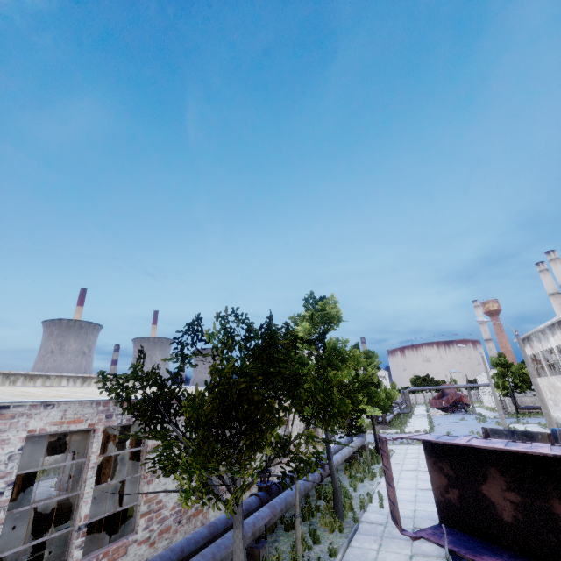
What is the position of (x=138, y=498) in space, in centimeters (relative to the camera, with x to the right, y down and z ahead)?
(-462, 706, 909)

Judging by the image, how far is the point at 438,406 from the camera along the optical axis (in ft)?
190

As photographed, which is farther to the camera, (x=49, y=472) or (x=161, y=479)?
(x=49, y=472)

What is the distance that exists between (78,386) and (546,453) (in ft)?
115

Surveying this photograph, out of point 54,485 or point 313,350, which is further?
point 54,485

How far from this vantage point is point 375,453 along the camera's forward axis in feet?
72.0

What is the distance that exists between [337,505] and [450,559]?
434 centimetres

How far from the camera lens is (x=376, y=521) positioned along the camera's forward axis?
37.0 feet

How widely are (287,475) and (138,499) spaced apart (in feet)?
20.2

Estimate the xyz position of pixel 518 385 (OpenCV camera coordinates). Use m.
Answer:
(38.79, 17.07, 45.72)

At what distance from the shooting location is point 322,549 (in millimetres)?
9500

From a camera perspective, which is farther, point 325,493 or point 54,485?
point 54,485

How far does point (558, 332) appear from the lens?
84.2ft

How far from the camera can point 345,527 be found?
1098cm

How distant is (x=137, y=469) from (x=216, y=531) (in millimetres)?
12549

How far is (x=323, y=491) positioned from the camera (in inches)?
602

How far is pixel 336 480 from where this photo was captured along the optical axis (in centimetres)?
1189

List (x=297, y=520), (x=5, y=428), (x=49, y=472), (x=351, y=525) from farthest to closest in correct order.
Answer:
(x=49, y=472) > (x=351, y=525) > (x=297, y=520) > (x=5, y=428)

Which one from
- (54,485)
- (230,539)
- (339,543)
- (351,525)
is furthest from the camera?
(54,485)

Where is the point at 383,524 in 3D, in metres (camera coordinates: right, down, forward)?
(4.03, 9.56, 10.98)

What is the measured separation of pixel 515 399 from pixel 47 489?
64.6m

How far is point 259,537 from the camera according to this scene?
903 cm

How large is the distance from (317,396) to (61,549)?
341 inches
